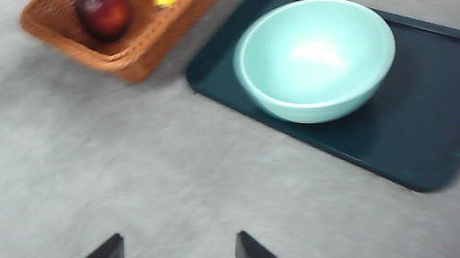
To push the dark maroon plum away from the gripper, which side of it should your hand go on, right or left, as seen from the camera?
=> right
Turning the camera which way, right or left, would succeed in moving the dark maroon plum toward the centre of the frame?
=> left
